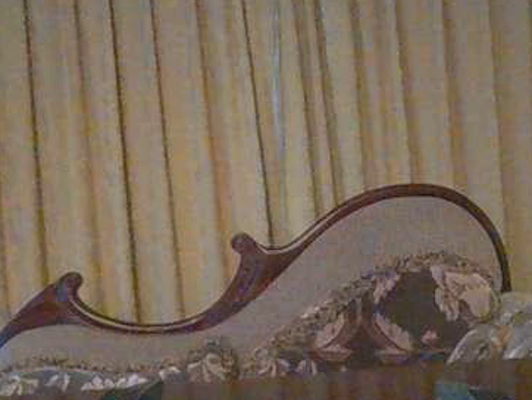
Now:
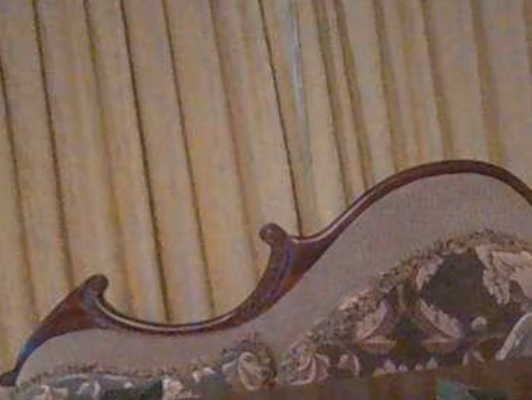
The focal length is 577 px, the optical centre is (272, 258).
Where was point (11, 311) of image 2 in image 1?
out of view
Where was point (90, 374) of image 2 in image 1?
[60, 367]
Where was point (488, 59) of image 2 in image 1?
[457, 90]
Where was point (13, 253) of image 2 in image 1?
out of view
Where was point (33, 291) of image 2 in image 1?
[7, 285]
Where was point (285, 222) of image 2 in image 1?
[256, 233]
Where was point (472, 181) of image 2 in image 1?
[433, 205]
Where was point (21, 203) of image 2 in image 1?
[0, 198]
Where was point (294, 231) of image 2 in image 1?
[264, 242]
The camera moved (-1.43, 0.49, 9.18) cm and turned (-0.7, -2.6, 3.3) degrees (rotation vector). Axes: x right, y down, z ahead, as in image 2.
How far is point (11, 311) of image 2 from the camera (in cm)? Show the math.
Same point in image 1: out of view, so can't triangulate
Depth ≈ 232.8 cm
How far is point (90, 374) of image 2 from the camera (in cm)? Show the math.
Same point in image 1: (60, 367)
Lens distortion: small
Corrected for the turn = (60, 367) rotated by (0.7, 2.6, -3.3) degrees = (96, 369)
Parallax in x = 96 - 90 = 6 px, too small to triangulate
Depth ≈ 152.0 cm
